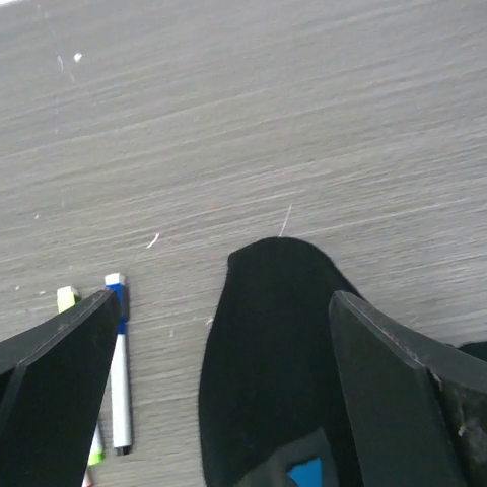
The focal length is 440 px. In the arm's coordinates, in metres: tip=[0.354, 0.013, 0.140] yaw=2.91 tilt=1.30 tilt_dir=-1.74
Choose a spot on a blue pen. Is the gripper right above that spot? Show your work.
Blue pen: pixel (114, 279)
Going straight down, the gripper lands at: (261, 352)
Gap right in the image ≈ -0.101 m
Gap up in the image ≈ 0.056 m
Image right, in the arm's axes = (cos(yaw), sin(yaw)) = (cos(2.91), sin(2.91)) = (-0.973, 0.230)
Image up, in the arm's axes = (-sin(yaw), cos(yaw)) = (-0.230, -0.973)
Move = gap right · image right + gap up · image up = -0.101 · (-0.973, 0.230) + 0.056 · (-0.230, -0.973) = (0.085, -0.078) m
Target = tip + move = (0.354, 0.013) + (0.085, -0.078) = (0.439, -0.065) m
Length of the move = √(0.085² + (-0.078)²) = 0.115 m
Lined up (within 0.02 m)? 0.115 ≥ 0.02, so no
